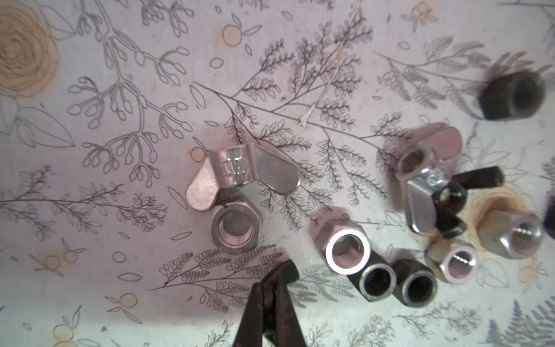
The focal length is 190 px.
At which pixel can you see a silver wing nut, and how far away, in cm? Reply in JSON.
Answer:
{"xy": [243, 173], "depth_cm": 8.5}

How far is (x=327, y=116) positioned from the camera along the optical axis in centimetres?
10.0

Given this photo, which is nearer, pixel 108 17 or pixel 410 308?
pixel 108 17

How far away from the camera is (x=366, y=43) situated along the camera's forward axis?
98 millimetres

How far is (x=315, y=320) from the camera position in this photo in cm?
11.4

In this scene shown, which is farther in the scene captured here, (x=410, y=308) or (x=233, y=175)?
(x=410, y=308)

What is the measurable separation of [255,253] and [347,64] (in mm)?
104

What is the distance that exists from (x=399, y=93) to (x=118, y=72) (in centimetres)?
13.9

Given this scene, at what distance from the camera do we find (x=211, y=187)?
93 millimetres

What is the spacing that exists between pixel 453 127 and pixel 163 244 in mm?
162

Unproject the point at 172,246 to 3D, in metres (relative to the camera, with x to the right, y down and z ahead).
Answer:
(-0.051, 0.032, 0.102)

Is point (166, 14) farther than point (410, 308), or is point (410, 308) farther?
point (410, 308)

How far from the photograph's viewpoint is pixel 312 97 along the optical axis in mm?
99

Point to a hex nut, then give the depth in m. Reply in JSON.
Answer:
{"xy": [234, 230], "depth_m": 0.100}

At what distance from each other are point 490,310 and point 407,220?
9.7cm

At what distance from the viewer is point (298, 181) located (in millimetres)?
87

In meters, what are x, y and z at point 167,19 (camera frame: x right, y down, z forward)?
(-0.047, -0.070, 0.089)

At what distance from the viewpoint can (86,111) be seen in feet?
0.30

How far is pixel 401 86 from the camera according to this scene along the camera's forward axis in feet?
0.33
